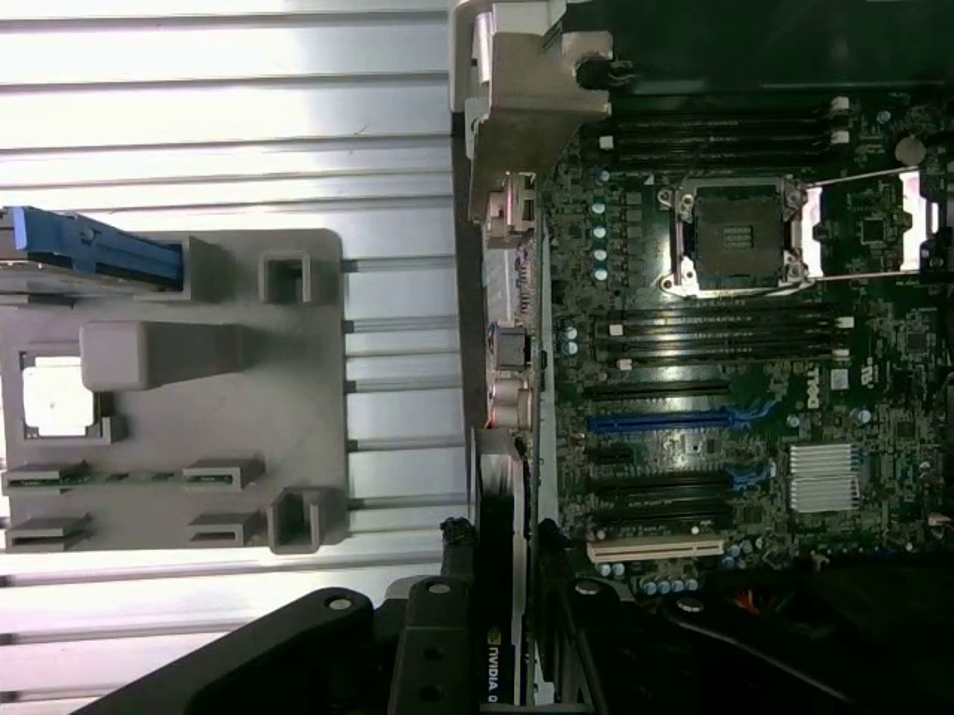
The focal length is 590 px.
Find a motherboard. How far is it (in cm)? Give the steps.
Position in the image: (747, 264)
Edges: (744, 101), (752, 567)
Size in pixels = √((752 - 744)² + (567 - 101)²) = 466 px
Physical size ≈ 30.2 cm
Depth = focal length · physical size / size in pixels = 590 · 30.2 / 466 = 38.2 cm
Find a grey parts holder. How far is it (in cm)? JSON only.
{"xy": [219, 373], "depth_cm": 34.3}
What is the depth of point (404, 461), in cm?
39.4
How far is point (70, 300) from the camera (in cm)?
36.6
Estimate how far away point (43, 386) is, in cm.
35.9
